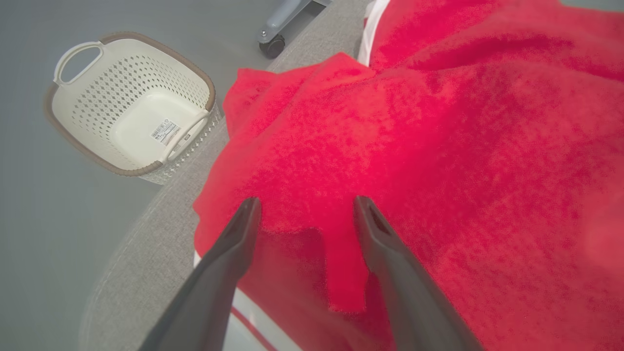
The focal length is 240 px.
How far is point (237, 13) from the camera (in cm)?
67.2
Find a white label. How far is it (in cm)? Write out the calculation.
Location: (161, 132)
Edge pixels: (158, 140), (173, 122)
Span in the image = √((173 − 158)² + (140 − 122)²) = 23 px
Physical span ≈ 5.5 cm
Depth = focal length × physical span ÷ span in the image = 240 × 5.5 ÷ 23 = 57.4 cm
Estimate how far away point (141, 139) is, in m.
0.544
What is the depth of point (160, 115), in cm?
56.4
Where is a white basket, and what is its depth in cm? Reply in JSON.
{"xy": [133, 111], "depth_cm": 56.0}
